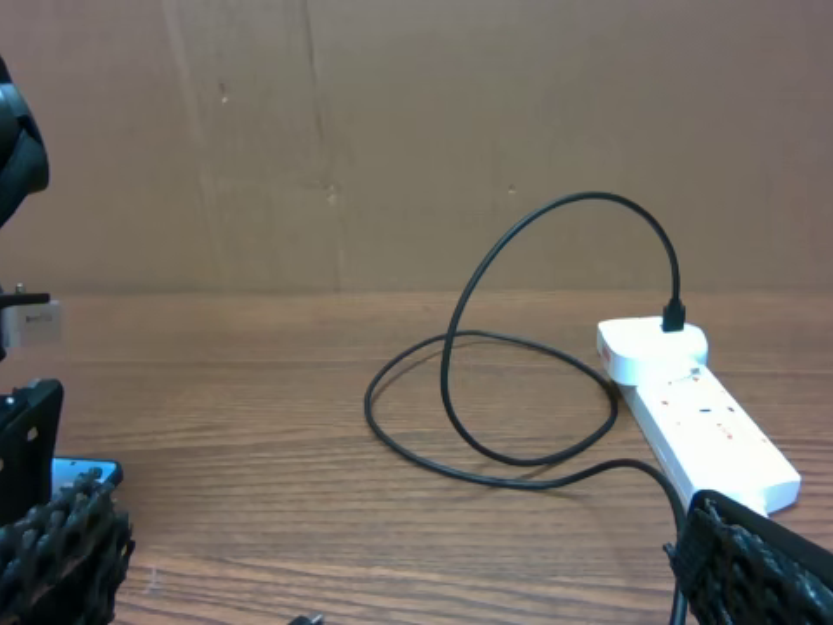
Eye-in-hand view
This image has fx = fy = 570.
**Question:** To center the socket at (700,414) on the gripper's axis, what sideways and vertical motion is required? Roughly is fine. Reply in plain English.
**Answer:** The gripper should go 7 inches to the right and 6 inches down.

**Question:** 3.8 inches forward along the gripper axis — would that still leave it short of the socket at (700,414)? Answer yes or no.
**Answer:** yes

